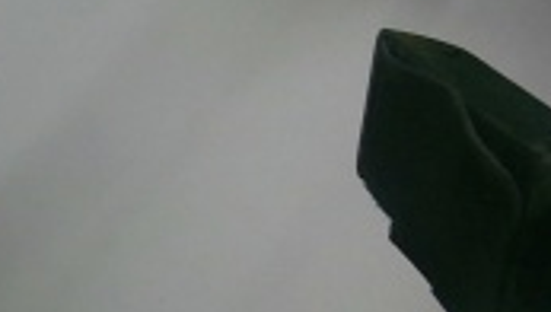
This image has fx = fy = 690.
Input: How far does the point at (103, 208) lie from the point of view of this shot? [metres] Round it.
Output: 0.24 m or so.
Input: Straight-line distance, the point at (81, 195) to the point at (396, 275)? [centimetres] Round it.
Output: The distance is about 12 cm.
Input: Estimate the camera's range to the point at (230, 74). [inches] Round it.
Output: 11 in or so.
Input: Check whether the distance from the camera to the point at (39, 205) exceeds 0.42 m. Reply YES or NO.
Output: NO
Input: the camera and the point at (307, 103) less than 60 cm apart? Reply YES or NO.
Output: YES
